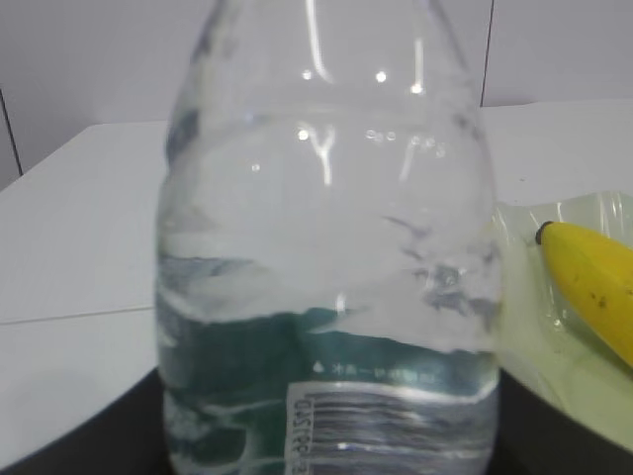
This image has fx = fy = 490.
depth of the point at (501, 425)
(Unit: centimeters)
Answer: Looks like 7.4 centimeters.
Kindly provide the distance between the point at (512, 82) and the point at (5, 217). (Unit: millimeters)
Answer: I get 822 millimeters.
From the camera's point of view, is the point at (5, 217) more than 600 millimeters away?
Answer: No
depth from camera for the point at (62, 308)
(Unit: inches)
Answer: I'd estimate 9.3 inches.
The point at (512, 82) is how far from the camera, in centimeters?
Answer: It's 88.1 centimeters away.
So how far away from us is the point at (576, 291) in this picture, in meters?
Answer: The camera is 0.229 meters from the point at (576, 291).
